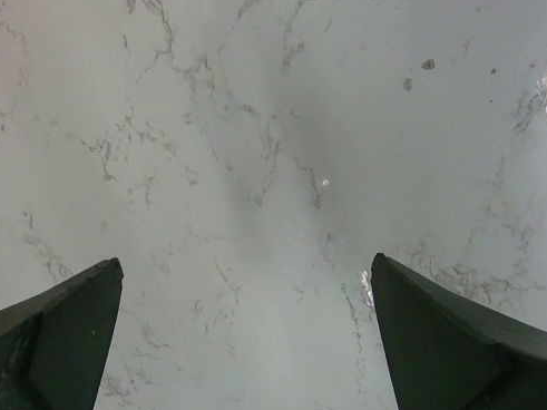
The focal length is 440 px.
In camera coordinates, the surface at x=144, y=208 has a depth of 0.25 metres.
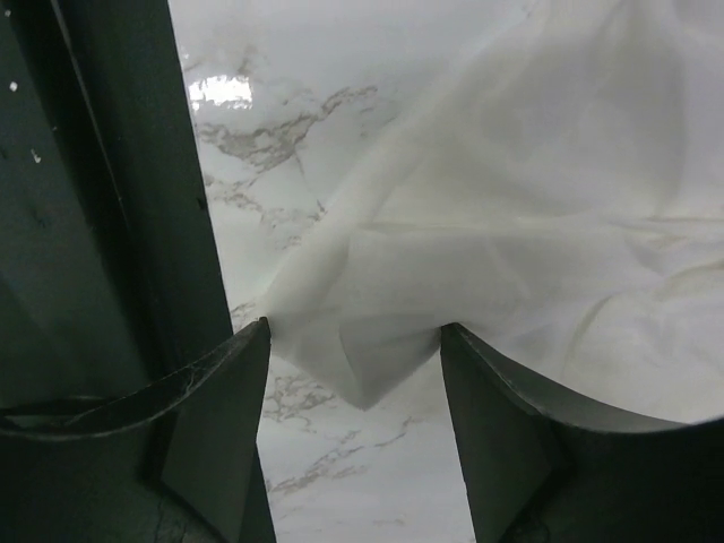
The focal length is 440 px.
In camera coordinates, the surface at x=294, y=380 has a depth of 0.18 metres.
